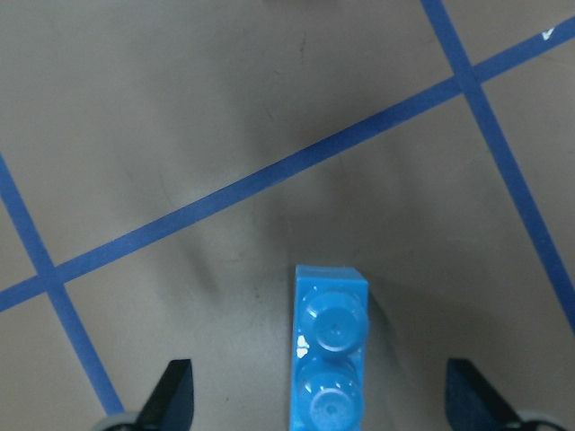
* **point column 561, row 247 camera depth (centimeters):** 21.4
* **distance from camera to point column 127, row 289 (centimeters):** 21.7
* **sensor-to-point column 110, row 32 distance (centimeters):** 21.2
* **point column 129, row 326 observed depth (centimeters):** 21.7
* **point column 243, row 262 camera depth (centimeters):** 21.6
